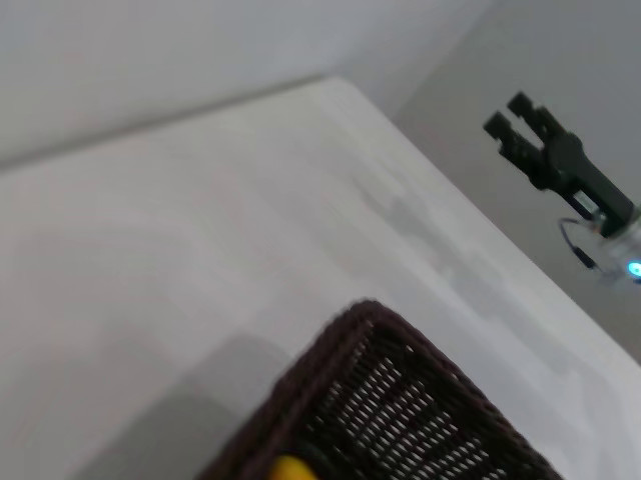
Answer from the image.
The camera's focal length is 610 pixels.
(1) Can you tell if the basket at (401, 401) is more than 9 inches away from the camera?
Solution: yes
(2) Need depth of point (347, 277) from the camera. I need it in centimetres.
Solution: about 57.1 centimetres
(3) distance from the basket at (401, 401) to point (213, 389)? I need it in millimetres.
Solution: about 127 millimetres
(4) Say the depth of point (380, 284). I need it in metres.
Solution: about 0.593 metres
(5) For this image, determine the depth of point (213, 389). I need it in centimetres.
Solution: about 41.8 centimetres
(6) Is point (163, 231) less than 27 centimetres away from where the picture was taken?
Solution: no
